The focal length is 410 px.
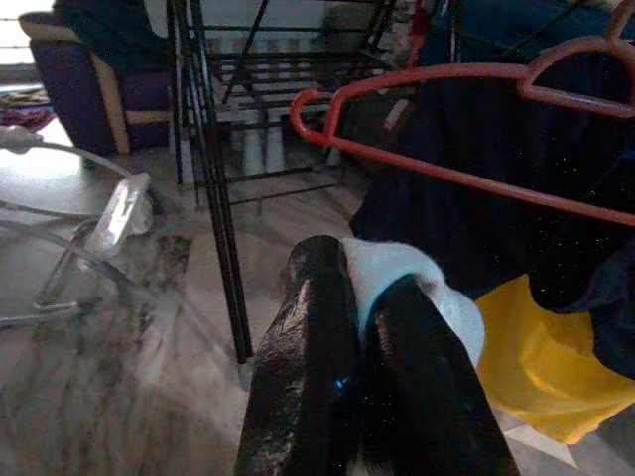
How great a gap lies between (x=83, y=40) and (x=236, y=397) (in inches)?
45.19

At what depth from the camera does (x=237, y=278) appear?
0.739 m

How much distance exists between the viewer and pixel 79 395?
768 millimetres

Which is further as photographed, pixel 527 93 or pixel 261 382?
pixel 527 93

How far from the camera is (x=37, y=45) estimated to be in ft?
3.848

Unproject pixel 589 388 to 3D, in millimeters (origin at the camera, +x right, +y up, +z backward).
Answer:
(383, -215, -563)

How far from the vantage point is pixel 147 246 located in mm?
1107

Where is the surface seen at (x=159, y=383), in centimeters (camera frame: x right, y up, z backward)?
(-32.4, -29.5, -80.4)

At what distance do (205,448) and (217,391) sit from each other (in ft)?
0.370

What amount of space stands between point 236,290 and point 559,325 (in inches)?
20.42

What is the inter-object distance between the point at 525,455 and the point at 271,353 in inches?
36.05

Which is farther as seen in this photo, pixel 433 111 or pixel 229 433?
pixel 229 433

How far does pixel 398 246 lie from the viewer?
85 mm

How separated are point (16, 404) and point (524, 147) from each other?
3.050 feet

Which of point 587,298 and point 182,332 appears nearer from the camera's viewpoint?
point 587,298

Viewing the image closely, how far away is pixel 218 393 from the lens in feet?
2.628

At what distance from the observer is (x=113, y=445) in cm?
70.4

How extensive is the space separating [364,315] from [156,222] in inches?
48.32

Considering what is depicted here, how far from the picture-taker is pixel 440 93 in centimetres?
40.0

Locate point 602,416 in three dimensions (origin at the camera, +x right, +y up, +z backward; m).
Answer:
(0.437, -0.278, -0.613)

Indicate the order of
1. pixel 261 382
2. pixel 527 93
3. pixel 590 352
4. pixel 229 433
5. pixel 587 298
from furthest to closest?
pixel 229 433, pixel 590 352, pixel 587 298, pixel 527 93, pixel 261 382

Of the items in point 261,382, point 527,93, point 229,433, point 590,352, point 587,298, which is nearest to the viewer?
point 261,382

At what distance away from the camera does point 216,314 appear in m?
0.951
